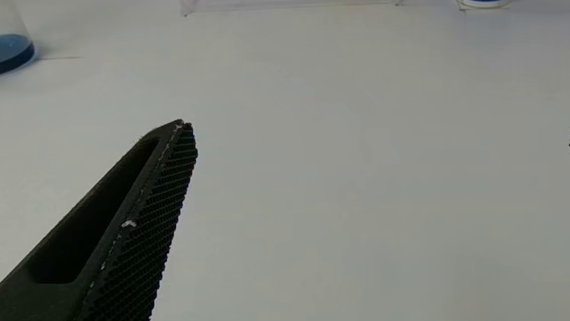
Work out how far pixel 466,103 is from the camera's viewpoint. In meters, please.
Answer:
About 0.370 m.
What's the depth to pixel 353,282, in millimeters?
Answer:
About 258 mm.
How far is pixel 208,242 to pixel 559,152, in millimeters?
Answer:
About 234 mm.
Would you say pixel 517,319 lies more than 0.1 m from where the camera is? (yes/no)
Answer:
Yes.
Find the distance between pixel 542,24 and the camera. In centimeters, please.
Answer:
About 45.8 cm.
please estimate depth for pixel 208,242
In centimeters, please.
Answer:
About 29.4 cm.
